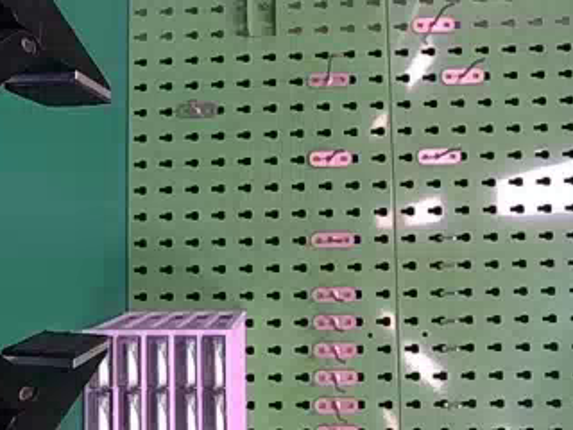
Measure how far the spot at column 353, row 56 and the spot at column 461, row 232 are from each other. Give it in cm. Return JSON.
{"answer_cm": 39.0}
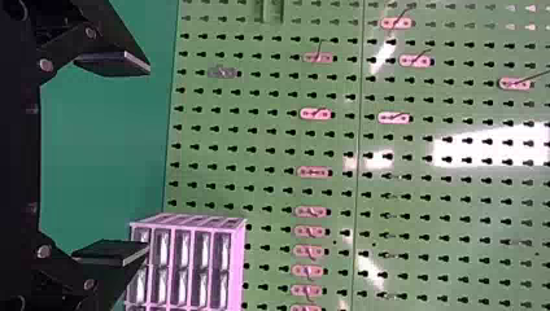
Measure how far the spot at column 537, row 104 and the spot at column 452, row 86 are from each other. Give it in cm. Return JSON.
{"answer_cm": 20.7}
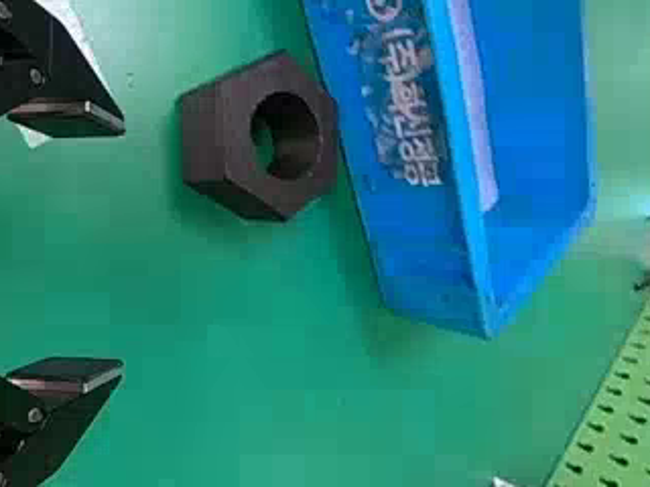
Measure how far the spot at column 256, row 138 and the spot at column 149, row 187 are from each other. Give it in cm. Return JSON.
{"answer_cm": 8.2}
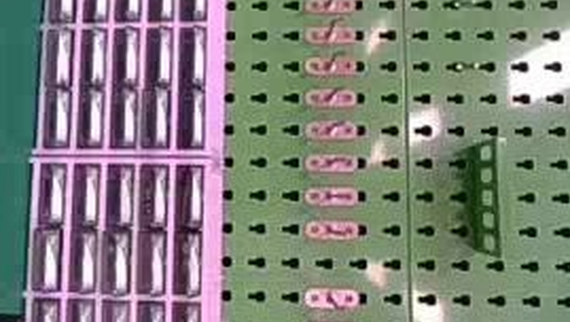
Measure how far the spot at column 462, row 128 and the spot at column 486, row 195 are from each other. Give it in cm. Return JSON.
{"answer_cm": 10.9}
